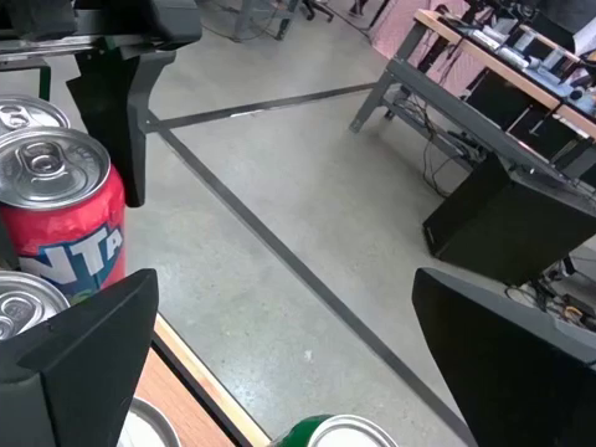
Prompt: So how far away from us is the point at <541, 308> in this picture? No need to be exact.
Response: 2.3 meters

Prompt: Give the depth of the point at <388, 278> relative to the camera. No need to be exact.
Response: 1.9 meters

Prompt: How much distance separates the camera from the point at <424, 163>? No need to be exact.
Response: 2.9 meters

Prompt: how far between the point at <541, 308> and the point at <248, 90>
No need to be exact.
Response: 2.1 meters

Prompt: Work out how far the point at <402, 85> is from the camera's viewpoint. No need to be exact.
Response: 2.7 meters

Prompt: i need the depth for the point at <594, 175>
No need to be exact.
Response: 2.6 meters

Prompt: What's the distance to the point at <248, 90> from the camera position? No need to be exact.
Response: 2.6 meters

